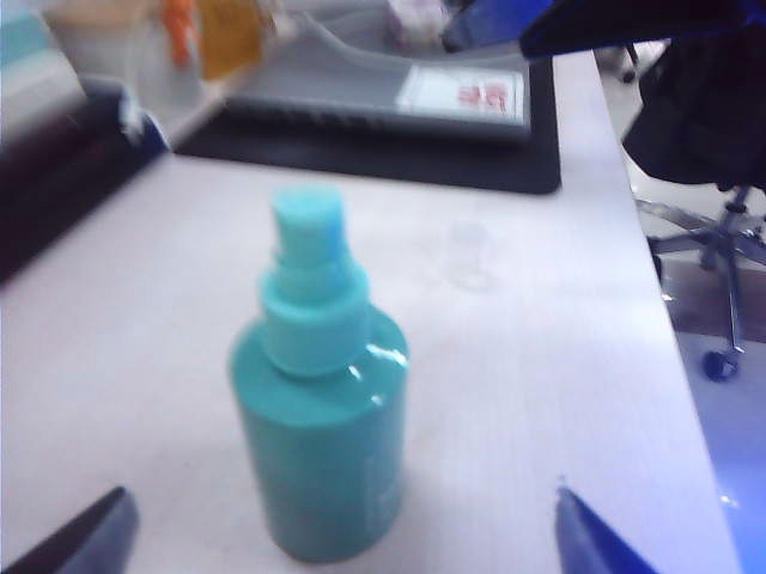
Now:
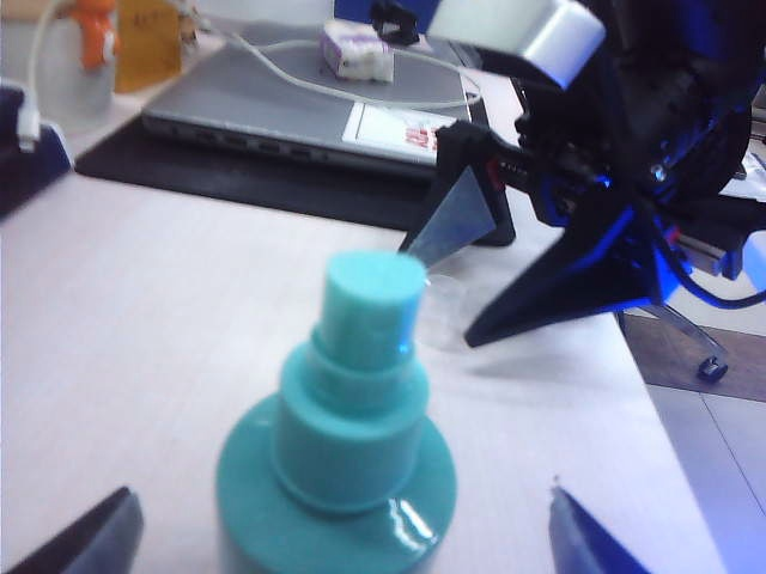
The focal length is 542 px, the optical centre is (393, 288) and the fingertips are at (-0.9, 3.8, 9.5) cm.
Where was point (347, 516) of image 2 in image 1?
[315, 380]
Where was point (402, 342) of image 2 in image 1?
[331, 249]
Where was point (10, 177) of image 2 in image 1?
[116, 159]
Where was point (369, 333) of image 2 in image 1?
[298, 240]
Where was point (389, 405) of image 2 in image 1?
[330, 295]
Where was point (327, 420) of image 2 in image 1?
[285, 308]
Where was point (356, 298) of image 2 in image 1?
[288, 217]
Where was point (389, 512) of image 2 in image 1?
[348, 379]
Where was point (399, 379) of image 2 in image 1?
[332, 275]
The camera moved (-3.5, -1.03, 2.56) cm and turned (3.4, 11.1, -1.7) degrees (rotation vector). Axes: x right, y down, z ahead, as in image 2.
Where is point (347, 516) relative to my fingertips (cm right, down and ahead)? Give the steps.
Same point in image 1: (315, 380)
Lens distortion: small
With the camera's turn undone = (315, 380) rotated by (-3.4, -11.1, 1.7) degrees = (198, 415)
Shift in x = 198 - 347 = -149 px
Pixels from centre = 198 - 393 = -195 px
Depth = (focal length · move right - pixels from centre · move ahead) / shift = (542 · (-3.5) - (-195) · 2.56) / (-149) = (-1897 - (-499.2)) / (-149) = -1397.8 / (-149) = 9.4 cm
Right of the camera = (x - centre x) · depth / focal length = (347 - 393) · 9.4 / 542 = -0.8 cm
Down from the camera = (y - centre y) · depth / focal length = (516 - 288) · 9.4 / 542 = 4.0 cm
From the fingertips = (right, down, depth) - fingertips = (-0.8, 4.0, 9.4) - (-0.9, 3.8, 9.5) = (0.1, 0.2, -0.1) cm
If I closed now, would that point be between the fingertips? yes
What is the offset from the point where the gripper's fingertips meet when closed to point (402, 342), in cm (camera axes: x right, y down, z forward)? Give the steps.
Same point in image 1: (331, 249)
Lens distortion: small
With the camera's turn undone = (331, 249) rotated by (-3.4, -11.1, 1.7) degrees = (222, 277)
Shift in x = 222 - 402 = -180 px
Pixels from centre = 222 - 393 = -171 px
Depth = (focal length · move right - pixels from centre · move ahead) / shift = (542 · (-3.5) - (-171) · 2.56) / (-180) = (-1897 - (-437.76)) / (-180) = -1459.24 / (-180) = 8.1 cm
Right of the camera = (x - centre x) · depth / focal length = (402 - 393) · 8.1 / 542 = 0.1 cm
Down from the camera = (y - centre y) · depth / focal length = (342 - 288) · 8.1 / 542 = 0.8 cm
From the fingertips = (right, down, depth) - fingertips = (0.1, 0.8, 8.1) - (-0.9, 3.8, 9.5) = (1.0, -3.0, -1.4) cm
If I closed now, would that point be between the fingertips? no
